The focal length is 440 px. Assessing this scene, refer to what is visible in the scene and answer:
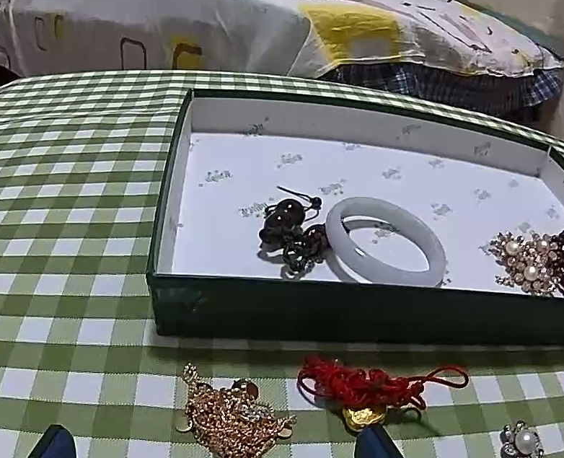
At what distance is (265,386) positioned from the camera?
0.164m

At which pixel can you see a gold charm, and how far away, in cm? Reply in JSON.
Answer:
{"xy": [368, 390], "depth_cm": 15.5}

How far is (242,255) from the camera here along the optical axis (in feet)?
0.730

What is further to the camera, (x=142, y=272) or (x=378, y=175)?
(x=378, y=175)

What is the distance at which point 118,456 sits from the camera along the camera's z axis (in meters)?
0.130

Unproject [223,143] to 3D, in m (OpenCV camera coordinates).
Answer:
(-0.041, -0.064, 0.324)

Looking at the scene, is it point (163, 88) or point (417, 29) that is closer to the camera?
point (163, 88)

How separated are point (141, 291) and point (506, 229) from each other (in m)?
0.247

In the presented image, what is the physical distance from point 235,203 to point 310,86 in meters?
0.317

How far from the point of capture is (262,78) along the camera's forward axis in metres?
0.532

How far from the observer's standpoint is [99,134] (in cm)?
32.6

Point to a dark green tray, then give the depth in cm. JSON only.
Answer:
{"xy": [397, 322], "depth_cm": 18.1}

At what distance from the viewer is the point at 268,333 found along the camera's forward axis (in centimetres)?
18.0

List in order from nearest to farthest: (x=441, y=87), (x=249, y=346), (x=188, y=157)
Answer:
(x=249, y=346)
(x=188, y=157)
(x=441, y=87)

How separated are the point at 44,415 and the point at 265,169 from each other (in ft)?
0.684

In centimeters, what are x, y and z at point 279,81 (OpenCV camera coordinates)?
(0.1, -18.1, 52.8)

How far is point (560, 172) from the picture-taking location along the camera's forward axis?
354 mm

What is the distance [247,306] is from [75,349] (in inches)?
2.89

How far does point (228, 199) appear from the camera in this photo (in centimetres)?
26.3
